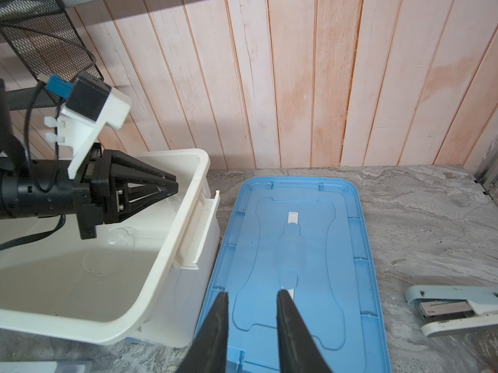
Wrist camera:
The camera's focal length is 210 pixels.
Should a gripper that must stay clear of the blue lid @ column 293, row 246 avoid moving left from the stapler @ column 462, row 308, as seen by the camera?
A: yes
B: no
A
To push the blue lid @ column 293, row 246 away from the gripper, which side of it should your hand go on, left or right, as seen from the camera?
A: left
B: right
A
